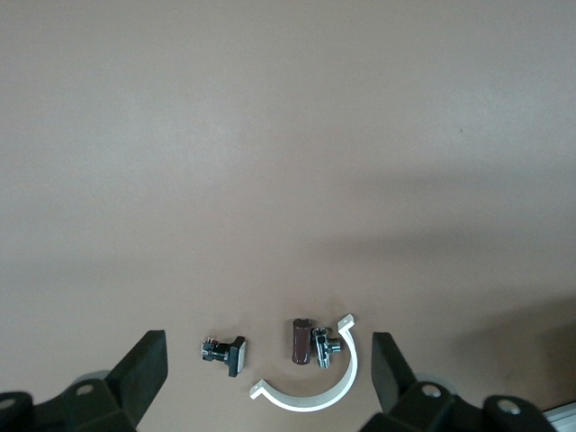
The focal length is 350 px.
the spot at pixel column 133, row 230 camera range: 51 cm.
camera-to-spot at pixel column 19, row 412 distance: 10 cm.
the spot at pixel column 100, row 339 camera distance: 54 cm.
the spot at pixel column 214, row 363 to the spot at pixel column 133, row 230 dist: 24 cm.
